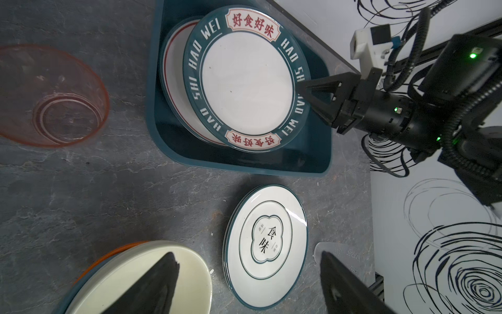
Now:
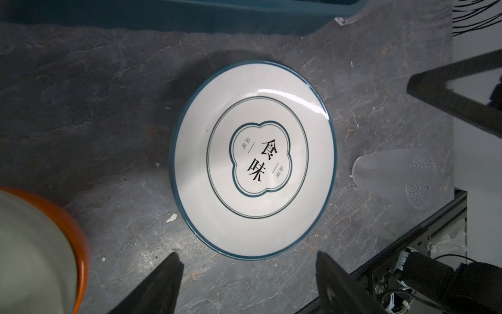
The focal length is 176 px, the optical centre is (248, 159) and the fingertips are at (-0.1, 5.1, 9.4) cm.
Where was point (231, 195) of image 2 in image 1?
[248, 261]
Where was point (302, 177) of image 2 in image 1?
[287, 252]
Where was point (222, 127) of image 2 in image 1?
[251, 217]
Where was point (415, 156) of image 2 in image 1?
[349, 249]
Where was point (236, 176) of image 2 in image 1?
[252, 248]
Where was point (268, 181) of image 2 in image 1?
[268, 253]
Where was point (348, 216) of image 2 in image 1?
[309, 286]
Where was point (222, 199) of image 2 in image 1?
[243, 264]
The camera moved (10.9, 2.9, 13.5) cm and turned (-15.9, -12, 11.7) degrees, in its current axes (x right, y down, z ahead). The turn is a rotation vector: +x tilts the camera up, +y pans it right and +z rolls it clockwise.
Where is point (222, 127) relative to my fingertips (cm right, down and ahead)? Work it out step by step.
In image 1: (251, 217)
Lens distortion: small
With the camera's turn undone = (251, 217) rotated by (15.9, 12, -11.7) degrees = (294, 162)
Disparity in x = 294 − 222 = 72 px
Pixels from centre = 294 − 248 = 46 px
Depth = (focal length × move right − pixels from centre × move ahead) ÷ disparity = (176 × 10.9 − 46 × 13.5) ÷ 72 = (1918.4 − 621) ÷ 72 = 1297.4 ÷ 72 = 18.0 cm
Right of the camera ≈ -2.7 cm
Down from the camera ≈ -3.1 cm
Offset = (right, down, depth) − fingertips = (-2.7, -3.1, 18.0) − (-0.1, 5.1, 9.4) = (-2.6, -8.2, 8.6) cm
Between the fingers? no
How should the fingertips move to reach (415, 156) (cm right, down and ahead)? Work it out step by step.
In image 1: (349, 249)
Lens distortion: small, but non-square pixels can throw off triangulation
Estimated depth ≈ 21.8 cm
Right of the camera = (x − centre x) × depth ÷ focal length = (415 − 248) × 21.8 ÷ 176 = 20.7 cm
Down from the camera = (y − centre y) × depth ÷ focal length = (156 − 159) × 21.8 ÷ 176 = -0.4 cm
Offset = (right, down, depth) − fingertips = (20.7, -0.4, 21.8) − (-0.1, 5.1, 9.4) = (20.8, -5.5, 12.4) cm
Between the fingers? no
